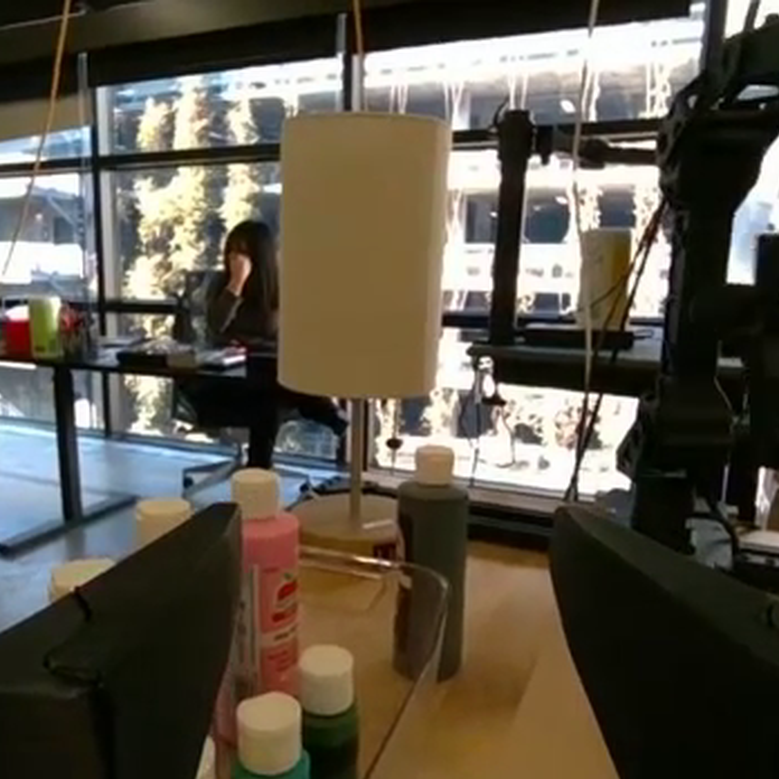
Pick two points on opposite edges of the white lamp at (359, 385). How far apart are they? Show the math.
Actual size ≈ 38.4 cm
Endpoints: (355, 551), (366, 115)
Size in the image = √((366 − 355)² + (551 − 115)²) = 436 px
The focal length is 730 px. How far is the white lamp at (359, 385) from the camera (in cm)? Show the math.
Depth = focal length × actual size / size in the image = 730 × 38.4 / 436 = 64.3 cm
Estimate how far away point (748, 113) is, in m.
0.576
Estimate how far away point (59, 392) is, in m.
2.843
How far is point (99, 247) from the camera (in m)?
4.014
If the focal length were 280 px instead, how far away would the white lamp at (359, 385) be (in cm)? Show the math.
Depth = focal length × actual size / size in the image = 280 × 38.4 / 436 = 24.7 cm
